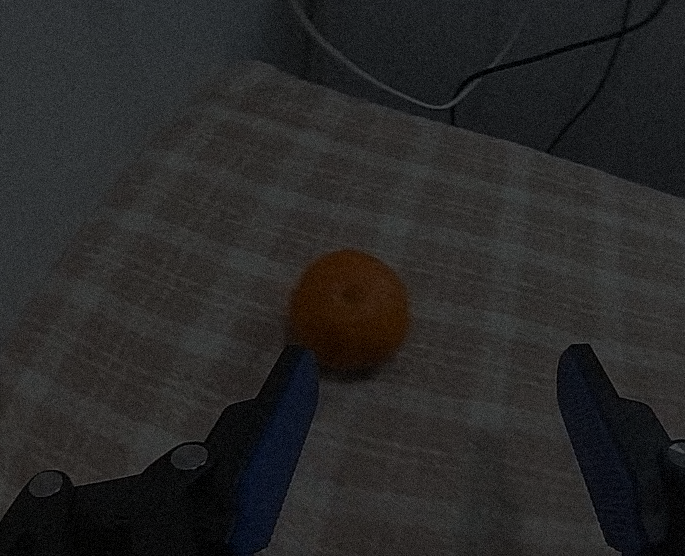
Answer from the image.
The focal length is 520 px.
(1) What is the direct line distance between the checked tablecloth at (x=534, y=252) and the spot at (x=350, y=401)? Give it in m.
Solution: About 0.106 m apart.
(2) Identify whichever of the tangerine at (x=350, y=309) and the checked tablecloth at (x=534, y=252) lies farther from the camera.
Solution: The checked tablecloth.
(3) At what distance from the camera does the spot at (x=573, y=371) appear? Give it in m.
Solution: Roughly 0.104 m.
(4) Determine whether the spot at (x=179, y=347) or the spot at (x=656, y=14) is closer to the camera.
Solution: The spot at (x=179, y=347) is the nearer one.
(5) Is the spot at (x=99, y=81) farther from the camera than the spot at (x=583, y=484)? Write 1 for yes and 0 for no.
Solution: 1
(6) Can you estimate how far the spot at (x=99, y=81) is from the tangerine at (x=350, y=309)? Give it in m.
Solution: The distance is about 0.134 m.
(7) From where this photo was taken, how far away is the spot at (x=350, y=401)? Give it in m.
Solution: 0.168 m from the camera.
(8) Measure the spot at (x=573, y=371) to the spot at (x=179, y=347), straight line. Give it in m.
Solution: Estimated: 0.126 m.
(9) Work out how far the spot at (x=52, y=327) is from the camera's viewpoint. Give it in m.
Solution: It's 0.167 m away.
